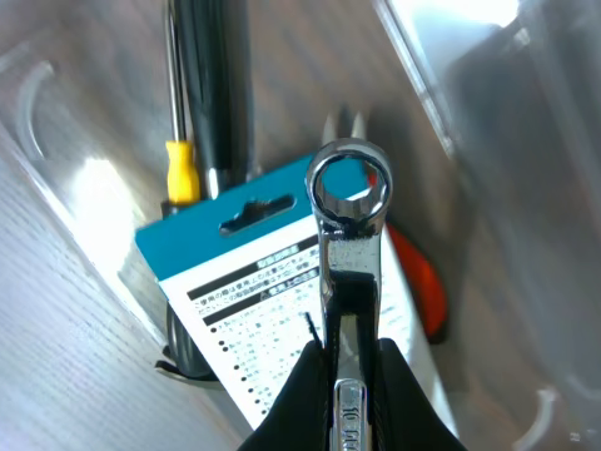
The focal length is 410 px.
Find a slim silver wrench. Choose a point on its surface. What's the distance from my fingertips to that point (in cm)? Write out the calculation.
Where the fingertips would meet: at (344, 373), depth ≈ 9.5 cm
Slim silver wrench: at (351, 218), depth ≈ 7.9 cm
Forward = object depth − fingertip depth = 7.9 − 9.5 = -1.6 cm
Right of the fingertips ≈ 0.1 cm
Down from the fingertips ≈ -3.6 cm
Distance = √(forward² + right² + down²) = √((-1.6)² + 0.1² + (-3.6)²) = 3.9 cm
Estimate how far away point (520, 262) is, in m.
0.19
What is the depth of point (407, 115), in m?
0.17
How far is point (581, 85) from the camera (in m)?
0.17
